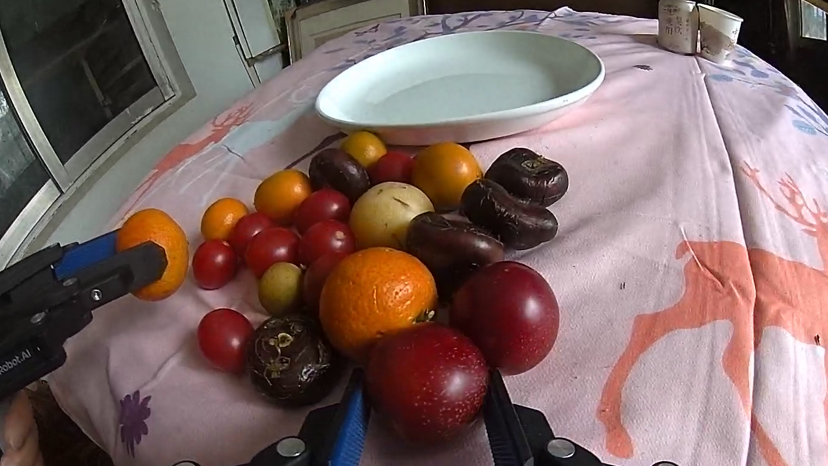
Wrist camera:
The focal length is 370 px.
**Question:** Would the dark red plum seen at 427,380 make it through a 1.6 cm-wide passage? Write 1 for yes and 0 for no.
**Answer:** 0

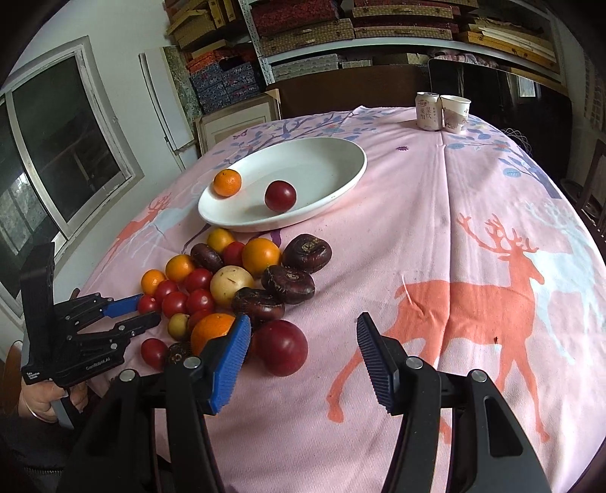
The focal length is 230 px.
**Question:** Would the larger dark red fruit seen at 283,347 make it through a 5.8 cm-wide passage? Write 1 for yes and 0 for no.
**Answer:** 1

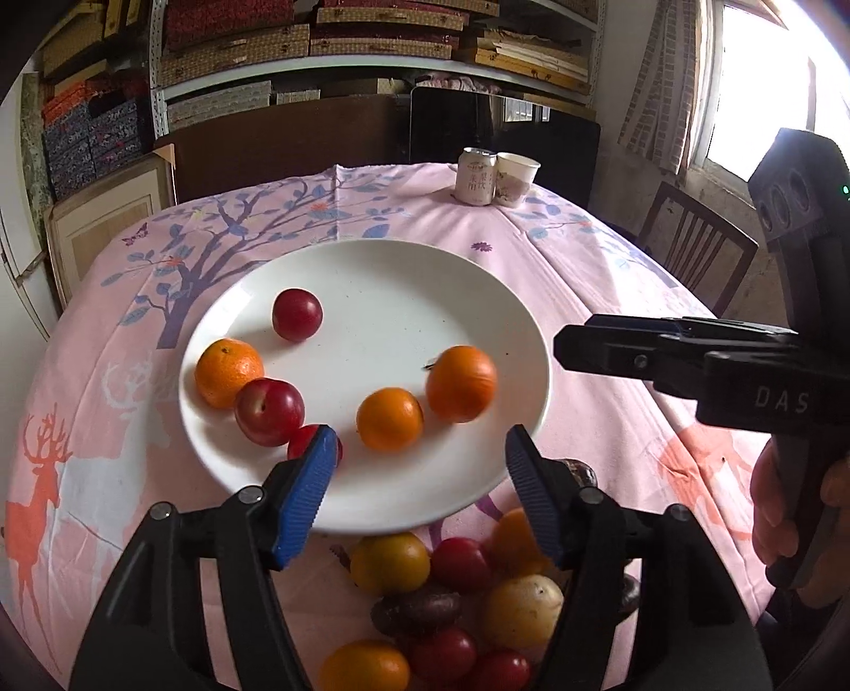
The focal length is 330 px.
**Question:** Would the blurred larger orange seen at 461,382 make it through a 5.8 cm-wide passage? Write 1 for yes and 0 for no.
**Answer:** 1

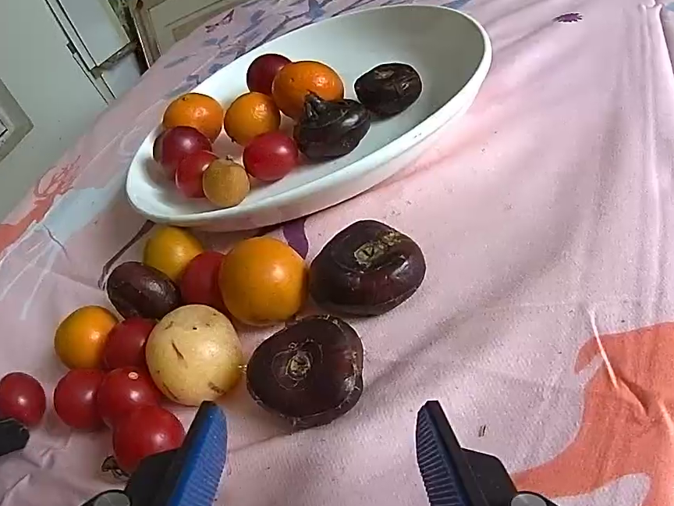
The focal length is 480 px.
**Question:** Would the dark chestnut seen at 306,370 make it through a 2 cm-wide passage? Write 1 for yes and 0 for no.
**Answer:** 0

